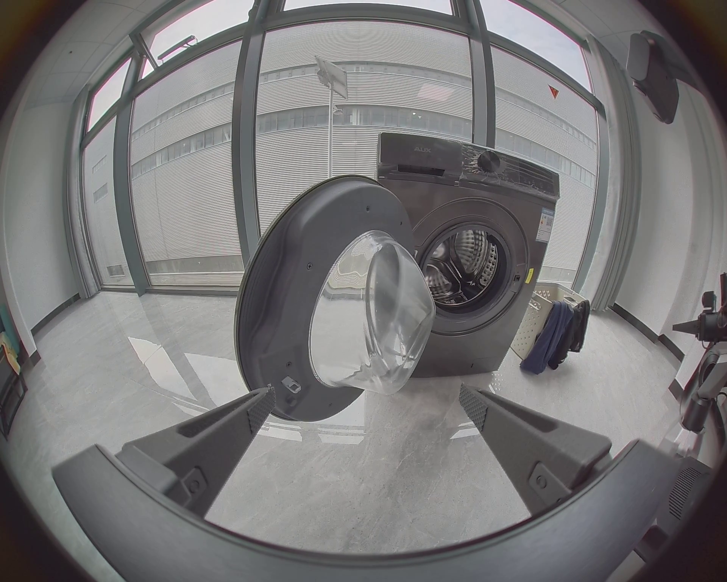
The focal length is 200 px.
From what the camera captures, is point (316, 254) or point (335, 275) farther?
point (335, 275)

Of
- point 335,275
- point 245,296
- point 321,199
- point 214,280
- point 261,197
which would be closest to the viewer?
point 245,296

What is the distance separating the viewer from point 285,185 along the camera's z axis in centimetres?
112.4

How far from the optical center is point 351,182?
0.246 metres

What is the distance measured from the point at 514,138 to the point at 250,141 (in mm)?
1761

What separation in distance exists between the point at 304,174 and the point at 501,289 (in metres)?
1.216

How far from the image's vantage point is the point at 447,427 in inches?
22.01

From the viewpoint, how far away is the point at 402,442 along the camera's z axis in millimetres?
522

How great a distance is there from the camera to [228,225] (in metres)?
1.201

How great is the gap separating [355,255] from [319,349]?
5.28 inches

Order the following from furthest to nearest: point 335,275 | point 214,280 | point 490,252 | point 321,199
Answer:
point 214,280
point 490,252
point 335,275
point 321,199

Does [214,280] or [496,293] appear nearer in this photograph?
[496,293]

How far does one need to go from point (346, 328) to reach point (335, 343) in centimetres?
2.5

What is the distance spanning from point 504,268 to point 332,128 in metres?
1.187

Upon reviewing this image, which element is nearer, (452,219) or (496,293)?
(452,219)

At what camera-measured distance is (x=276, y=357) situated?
8.21 inches

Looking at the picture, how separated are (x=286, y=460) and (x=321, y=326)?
0.533 meters

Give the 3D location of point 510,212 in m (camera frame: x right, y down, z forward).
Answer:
(0.427, -0.226, 0.464)

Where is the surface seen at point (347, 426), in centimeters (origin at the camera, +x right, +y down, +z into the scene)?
(-5.3, 45.2, 57.5)

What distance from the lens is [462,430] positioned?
0.541 m

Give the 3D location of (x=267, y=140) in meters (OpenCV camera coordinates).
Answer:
(-0.606, -0.959, 0.989)

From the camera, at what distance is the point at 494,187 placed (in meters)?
0.434

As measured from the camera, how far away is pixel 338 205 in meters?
0.223
